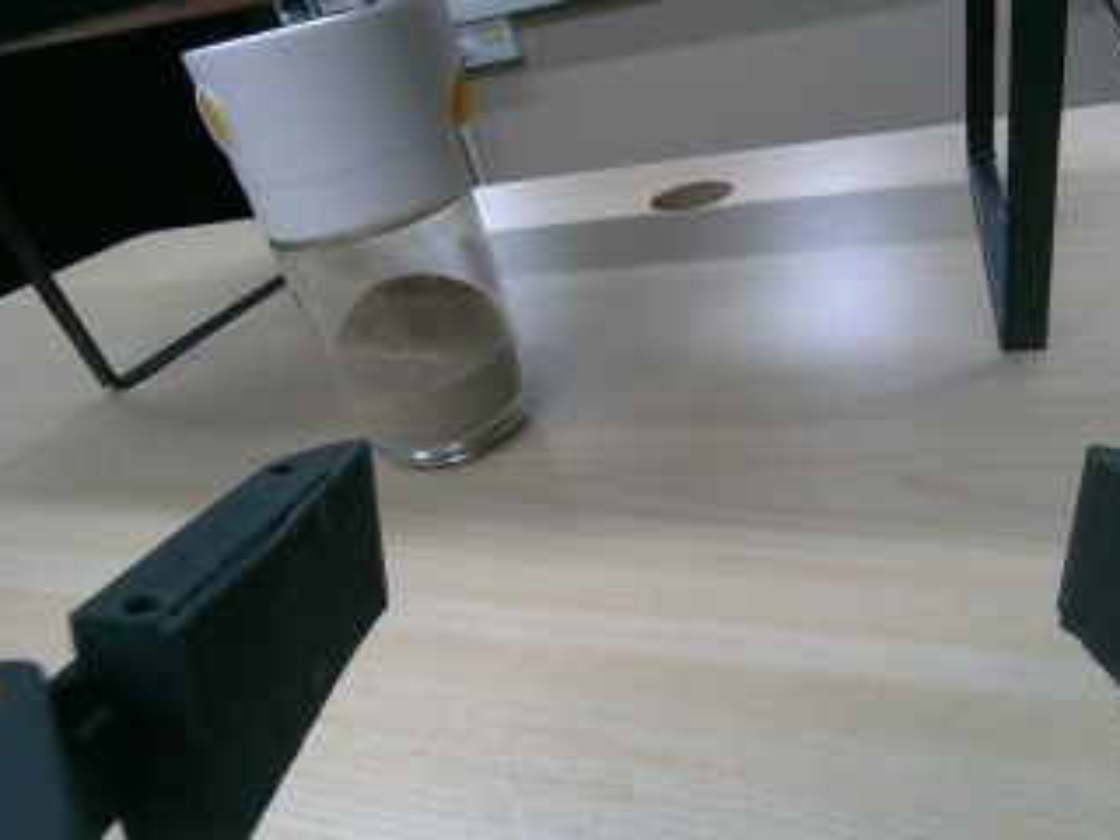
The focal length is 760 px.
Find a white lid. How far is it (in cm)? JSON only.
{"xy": [323, 92], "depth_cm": 23.6}
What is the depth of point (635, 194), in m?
0.604
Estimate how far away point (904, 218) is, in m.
0.454
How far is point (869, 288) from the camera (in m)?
0.384
